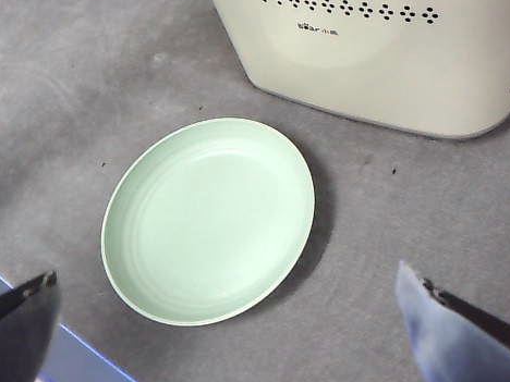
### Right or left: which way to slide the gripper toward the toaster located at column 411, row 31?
right

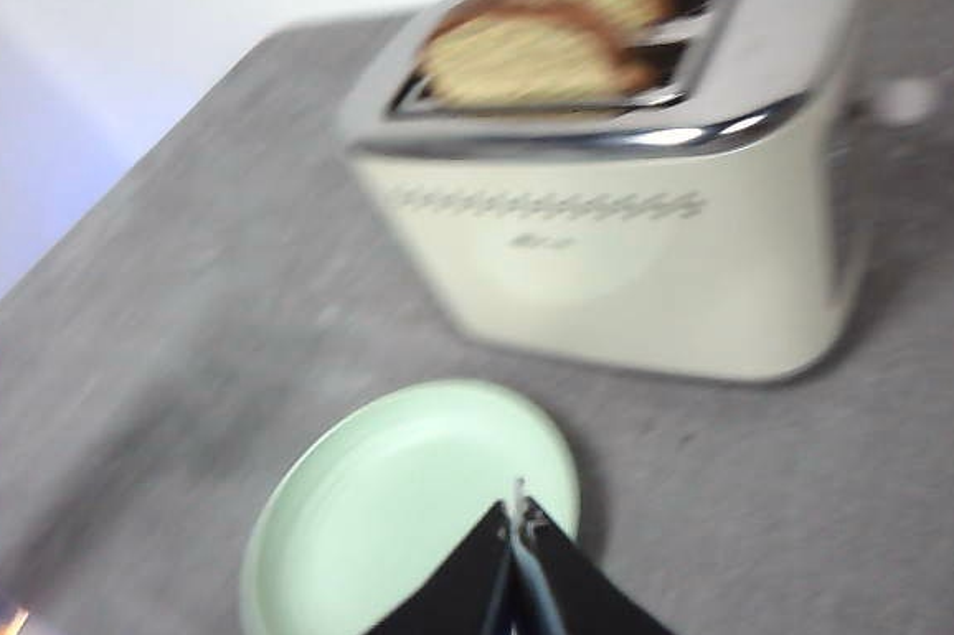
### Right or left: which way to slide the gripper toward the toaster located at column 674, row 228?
right

